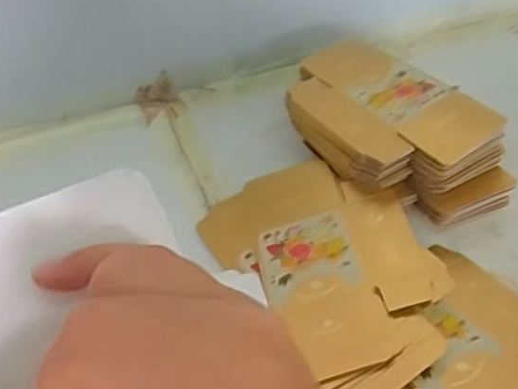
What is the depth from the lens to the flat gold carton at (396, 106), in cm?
55.0
